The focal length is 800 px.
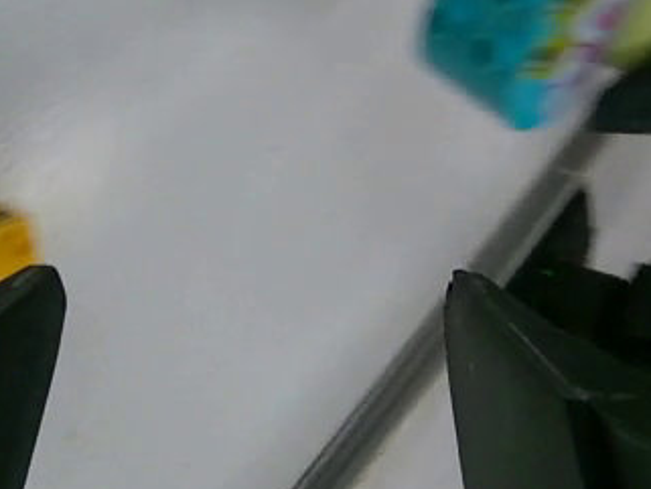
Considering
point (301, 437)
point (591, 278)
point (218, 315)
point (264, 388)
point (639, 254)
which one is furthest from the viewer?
point (639, 254)

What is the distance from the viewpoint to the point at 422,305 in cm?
54.2

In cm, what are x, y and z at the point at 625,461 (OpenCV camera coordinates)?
(2.6, 1.9, 7.1)

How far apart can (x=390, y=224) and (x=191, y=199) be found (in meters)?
0.166

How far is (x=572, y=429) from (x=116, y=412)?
11.64 inches

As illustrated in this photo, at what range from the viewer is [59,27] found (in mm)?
279

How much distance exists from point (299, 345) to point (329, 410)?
0.204 feet

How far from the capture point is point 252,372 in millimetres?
417

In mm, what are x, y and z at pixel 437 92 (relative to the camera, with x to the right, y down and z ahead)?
(68, -93, 489)

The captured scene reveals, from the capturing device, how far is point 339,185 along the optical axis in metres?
0.435

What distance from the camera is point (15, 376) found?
125 mm

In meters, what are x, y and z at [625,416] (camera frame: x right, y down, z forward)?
(0.030, 0.017, 0.082)

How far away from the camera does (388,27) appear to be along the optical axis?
0.434 m

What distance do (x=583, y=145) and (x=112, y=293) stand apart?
19.12 inches

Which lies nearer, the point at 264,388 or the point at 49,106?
the point at 49,106

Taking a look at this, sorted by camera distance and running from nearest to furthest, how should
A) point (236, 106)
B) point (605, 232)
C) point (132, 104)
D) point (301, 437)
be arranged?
point (132, 104)
point (236, 106)
point (301, 437)
point (605, 232)

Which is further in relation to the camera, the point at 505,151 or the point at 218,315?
the point at 505,151

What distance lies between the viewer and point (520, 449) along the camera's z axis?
10.2cm

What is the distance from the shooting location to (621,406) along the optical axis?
0.086 metres

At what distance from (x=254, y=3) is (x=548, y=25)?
0.640 feet

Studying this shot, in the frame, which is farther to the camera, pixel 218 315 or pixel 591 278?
pixel 591 278

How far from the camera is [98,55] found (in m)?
0.294

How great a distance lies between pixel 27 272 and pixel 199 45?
0.708ft
